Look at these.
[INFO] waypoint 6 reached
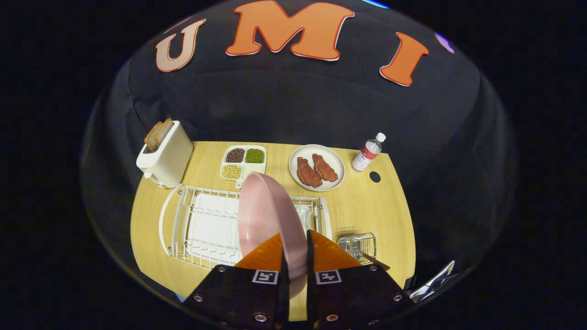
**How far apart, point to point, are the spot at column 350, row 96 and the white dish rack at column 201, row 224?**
65.3 centimetres.

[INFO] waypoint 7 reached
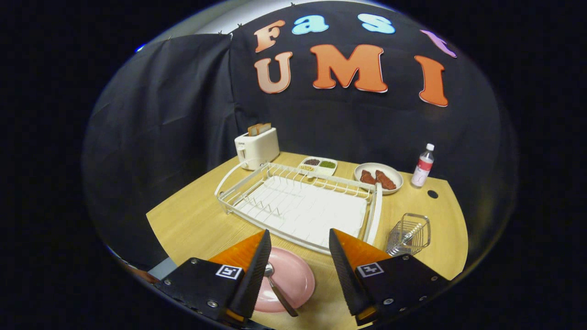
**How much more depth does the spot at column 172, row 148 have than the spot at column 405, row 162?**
9.8 centimetres.

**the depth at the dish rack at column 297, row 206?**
41.1 centimetres.

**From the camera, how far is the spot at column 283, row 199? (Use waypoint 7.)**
44.0 centimetres.

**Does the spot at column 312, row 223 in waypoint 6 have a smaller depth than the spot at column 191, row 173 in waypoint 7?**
Yes.

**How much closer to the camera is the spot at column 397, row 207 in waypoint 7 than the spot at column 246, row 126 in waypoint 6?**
19.6 centimetres.

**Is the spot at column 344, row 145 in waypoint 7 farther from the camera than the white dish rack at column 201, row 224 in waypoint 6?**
Yes.

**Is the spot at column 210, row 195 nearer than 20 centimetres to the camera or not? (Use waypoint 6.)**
No.

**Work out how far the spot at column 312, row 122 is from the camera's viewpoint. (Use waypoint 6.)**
54.6 centimetres.

